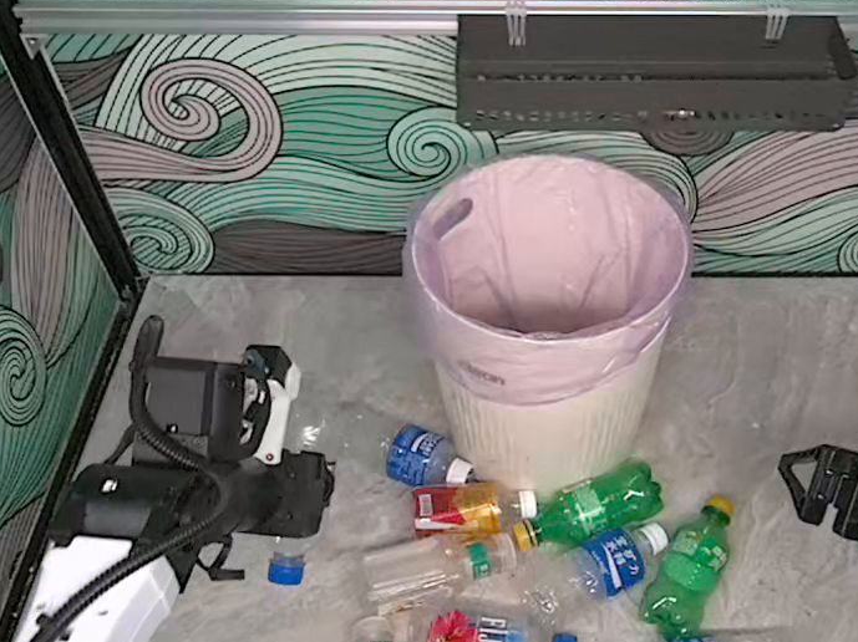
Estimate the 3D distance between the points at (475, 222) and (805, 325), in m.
0.50
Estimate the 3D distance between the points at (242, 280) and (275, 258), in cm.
5.7
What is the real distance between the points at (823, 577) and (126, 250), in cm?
97.4
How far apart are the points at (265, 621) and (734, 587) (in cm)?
48.5
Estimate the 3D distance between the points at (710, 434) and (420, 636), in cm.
41.5
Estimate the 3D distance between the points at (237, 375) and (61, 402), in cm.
61.5
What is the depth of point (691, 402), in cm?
110.3
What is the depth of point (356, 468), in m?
1.04
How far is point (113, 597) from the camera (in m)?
0.48
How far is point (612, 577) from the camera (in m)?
0.90
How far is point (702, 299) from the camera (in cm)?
121.8
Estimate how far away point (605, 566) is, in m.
0.90
